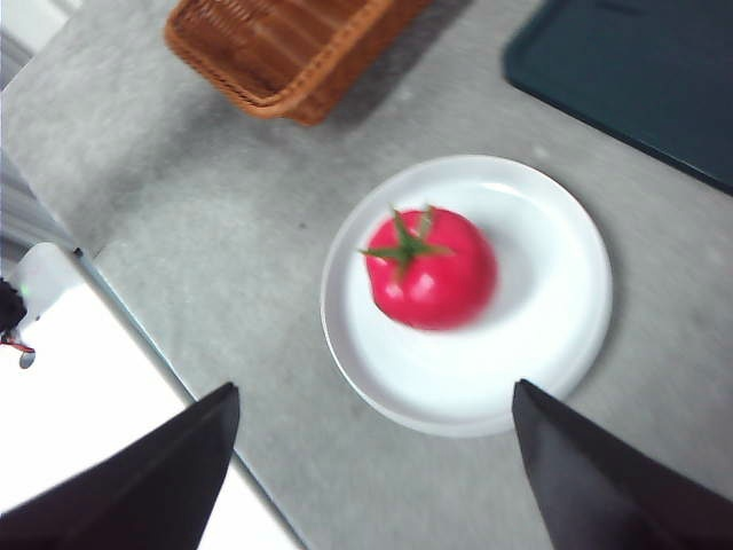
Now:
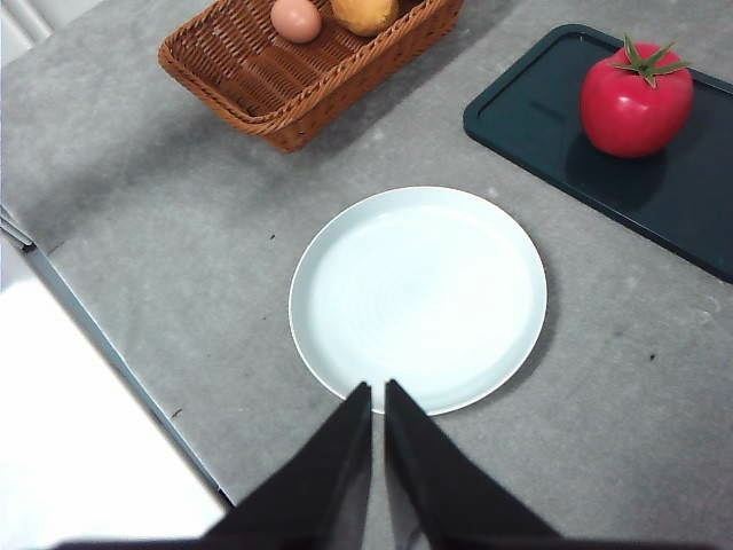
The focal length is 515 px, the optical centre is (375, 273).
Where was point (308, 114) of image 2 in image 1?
[324, 83]
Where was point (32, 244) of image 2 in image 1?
[78, 250]
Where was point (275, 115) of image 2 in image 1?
[285, 93]
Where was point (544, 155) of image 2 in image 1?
[603, 100]
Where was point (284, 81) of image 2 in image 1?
[299, 42]
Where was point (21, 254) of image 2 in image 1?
[71, 260]
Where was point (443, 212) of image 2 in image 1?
[484, 184]
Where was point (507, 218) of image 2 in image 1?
[559, 188]
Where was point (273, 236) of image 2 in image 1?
[302, 225]
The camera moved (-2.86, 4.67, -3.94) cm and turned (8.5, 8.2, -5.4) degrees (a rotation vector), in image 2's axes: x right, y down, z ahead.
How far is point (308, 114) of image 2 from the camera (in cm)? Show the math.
In image 1: (324, 83)
Lens distortion: small
With the camera's turn undone = (324, 83) rotated by (-8.5, -8.2, 5.4) degrees = (266, 156)
Disparity in x = 266 - 308 = -42 px
Pixels from centre = 266 - 375 = -109 px
Depth = (focal length * move right - pixels from centre * move ahead) / disparity = (515 * (-2.86) - (-109) * (-3.94)) / (-42) = (-1472.9 - 429.46) / (-42) = -1902.36 / (-42) = 45.3 cm
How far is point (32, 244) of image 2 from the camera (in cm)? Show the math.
In image 1: (78, 250)
Lens distortion: small
With the camera's turn undone = (78, 250) rotated by (-8.5, -8.2, 5.4) degrees = (-30, 294)
Disparity in x = -30 - 32 = -62 px
Pixels from centre = -30 - 375 = -405 px
Depth = (focal length * move right - pixels from centre * move ahead) / disparity = (515 * (-2.86) - (-405) * (-3.94)) / (-62) = (-1472.9 - 1595.7) / (-62) = -3068.6 / (-62) = 49.5 cm
